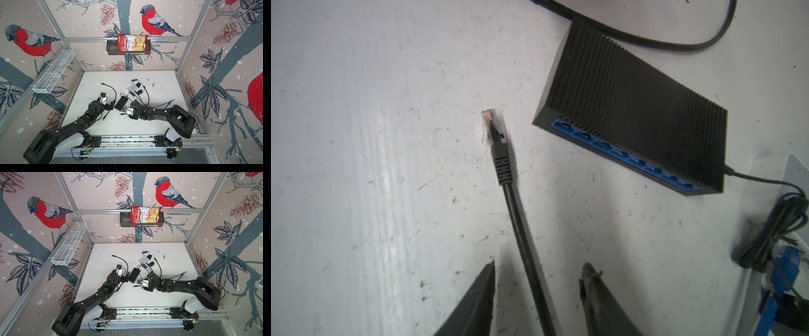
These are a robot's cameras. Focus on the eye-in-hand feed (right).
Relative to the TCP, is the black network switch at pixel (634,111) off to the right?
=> yes
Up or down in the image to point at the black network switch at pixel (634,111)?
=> up
